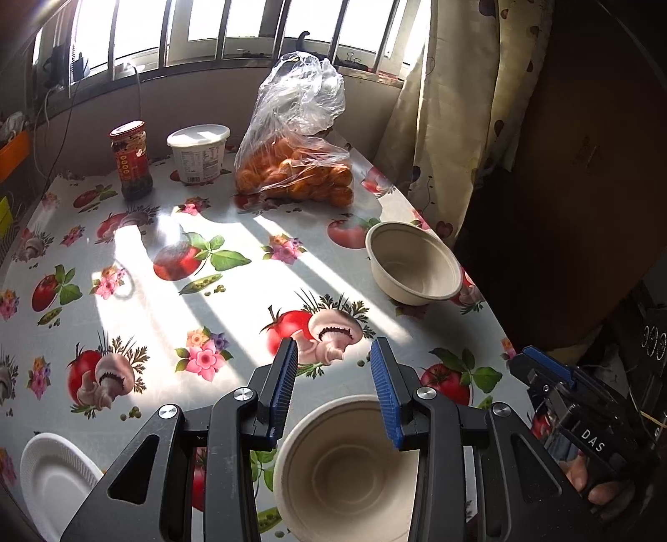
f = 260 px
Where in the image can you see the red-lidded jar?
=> [131, 160]
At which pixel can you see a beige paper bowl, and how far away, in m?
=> [347, 467], 0.18 metres
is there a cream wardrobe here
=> No.
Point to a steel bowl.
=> No steel bowl visible.
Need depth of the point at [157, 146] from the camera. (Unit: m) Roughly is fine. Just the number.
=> 0.46
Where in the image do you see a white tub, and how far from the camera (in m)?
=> [200, 151], 0.35 metres
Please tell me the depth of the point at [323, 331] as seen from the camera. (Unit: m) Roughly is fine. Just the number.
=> 0.27
